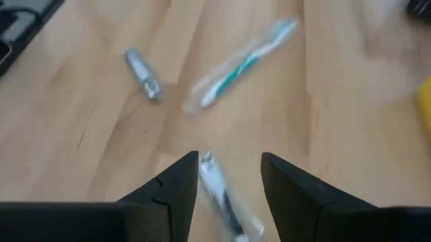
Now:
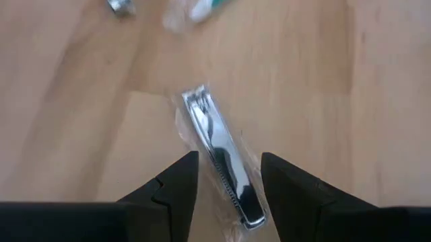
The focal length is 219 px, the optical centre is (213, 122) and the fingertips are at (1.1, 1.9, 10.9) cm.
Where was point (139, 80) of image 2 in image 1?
[166, 145]
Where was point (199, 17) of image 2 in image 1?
[207, 106]
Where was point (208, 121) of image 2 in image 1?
[212, 177]
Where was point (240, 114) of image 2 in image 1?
[234, 175]
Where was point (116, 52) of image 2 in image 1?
[150, 126]
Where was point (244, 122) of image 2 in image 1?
[237, 180]
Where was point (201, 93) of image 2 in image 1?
[207, 158]
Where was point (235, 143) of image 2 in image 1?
[230, 194]
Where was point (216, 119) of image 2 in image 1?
[217, 176]
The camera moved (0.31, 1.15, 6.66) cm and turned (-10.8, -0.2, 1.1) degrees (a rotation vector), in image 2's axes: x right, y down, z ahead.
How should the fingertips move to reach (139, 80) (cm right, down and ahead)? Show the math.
Match in image 1: (166, 145)
Lens distortion: small
With the camera's turn undone = (166, 145) rotated by (10.8, 0.2, -1.1) degrees = (167, 104)
Disparity in x = 167 - 139 = 28 px
Pixels from centre = 167 - 213 = -46 px
Depth = (focal length * move right - pixels from centre * move ahead) / disparity = (219 * 0.31 - (-46) * 6.66) / 28 = (67.89 - (-306.36)) / 28 = 374.25 / 28 = 13.4 cm
Right of the camera = (x - centre x) * depth / focal length = (139 - 213) * 13.4 / 219 = -4.5 cm
Down from the camera = (y - centre y) * depth / focal length = (80 - 122) * 13.4 / 219 = -2.6 cm
Offset = (right, down, depth) - fingertips = (-4.5, -2.6, 13.4) - (1.1, 1.9, 10.9) = (-5.6, -4.5, 2.5) cm
If I closed now, would that point be between the fingertips? no
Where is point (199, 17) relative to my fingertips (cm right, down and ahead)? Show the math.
Match in image 1: (207, 106)
Lens distortion: small
With the camera's turn undone = (207, 106) rotated by (10.8, 0.2, -1.1) degrees = (207, 64)
Disparity in y = 64 - 17 = 47 px
Pixels from centre = 64 - 122 = -58 px
Depth = (focal length * move down - pixels from centre * move ahead) / disparity = (219 * 1.15 - (-58) * 6.66) / 47 = (251.85 - (-386.28)) / 47 = 638.13 / 47 = 13.6 cm
Right of the camera = (x - centre x) * depth / focal length = (199 - 213) * 13.6 / 219 = -0.9 cm
Down from the camera = (y - centre y) * depth / focal length = (17 - 122) * 13.6 / 219 = -6.5 cm
Offset = (right, down, depth) - fingertips = (-0.9, -6.5, 13.6) - (1.1, 1.9, 10.9) = (-2.0, -8.4, 2.7) cm
If I closed now, would that point be between the fingertips? no
